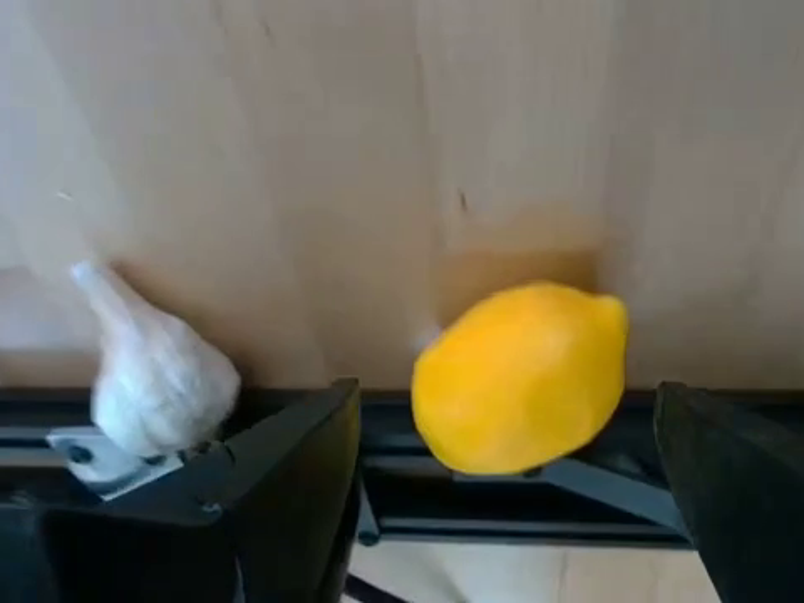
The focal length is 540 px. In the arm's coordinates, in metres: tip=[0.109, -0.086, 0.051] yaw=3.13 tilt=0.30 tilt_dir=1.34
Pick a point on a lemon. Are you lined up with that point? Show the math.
Lemon: pixel (523, 377)
Where the gripper would land: (492, 245)
Error right in the picture ≈ 0.008 m
Error up in the picture ≈ -0.016 m
Picture right, in the arm's axes = (cos(yaw), sin(yaw)) = (cos(3.13), sin(3.13)) = (-1.000, 0.012)
Picture up, in the arm's axes = (-sin(yaw), cos(yaw)) = (-0.012, -1.000)
Move = error right × picture right + error up × picture up = 0.008 × (-1.000, 0.012) + (-0.016) × (-0.012, -1.000) = (-0.008, 0.016) m
Target = tip + move = (0.109, -0.086) + (-0.008, 0.016) = (0.101, -0.070) m
Distance to move = √((-0.008)² + 0.016²) = 0.018 m
Lined up (within 0.02 m)? 0.018 < 0.02, so yes
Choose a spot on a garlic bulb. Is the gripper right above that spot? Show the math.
Garlic bulb: pixel (154, 384)
Where the gripper would land: (492, 245)
Error right in the picture ≈ -0.105 m
Error up in the picture ≈ -0.040 m
Picture right, in the arm's axes = (cos(yaw), sin(yaw)) = (cos(3.13), sin(3.13)) = (-1.000, 0.012)
Picture up, in the arm's axes = (-sin(yaw), cos(yaw)) = (-0.012, -1.000)
Move = error right × picture right + error up × picture up = -0.105 × (-1.000, 0.012) + (-0.040) × (-0.012, -1.000) = (0.105, 0.039) m
Target = tip + move = (0.109, -0.086) + (0.105, 0.039) = (0.214, -0.047) m
Distance to move = √(0.105² + 0.039²) = 0.112 m
Lined up (within 0.02 m)? 0.112 ≥ 0.02, so no
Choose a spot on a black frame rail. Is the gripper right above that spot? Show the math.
Black frame rail: pixel (4, 417)
Where the gripper would land: (492, 245)
Error right in the picture ≈ -0.182 m
Error up in the picture ≈ -0.074 m
Picture right, in the arm's axes = (cos(yaw), sin(yaw)) = (cos(3.13), sin(3.13)) = (-1.000, 0.012)
Picture up, in the arm's axes = (-sin(yaw), cos(yaw)) = (-0.012, -1.000)
Move = error right × picture right + error up × picture up = -0.182 × (-1.000, 0.012) + (-0.074) × (-0.012, -1.000) = (0.183, 0.072) m
Target = tip + move = (0.109, -0.086) + (0.183, 0.072) = (0.292, -0.014) m
Distance to move = √(0.183² + 0.072²) = 0.197 m
Lined up (within 0.02 m)? 0.197 ≥ 0.02, so no
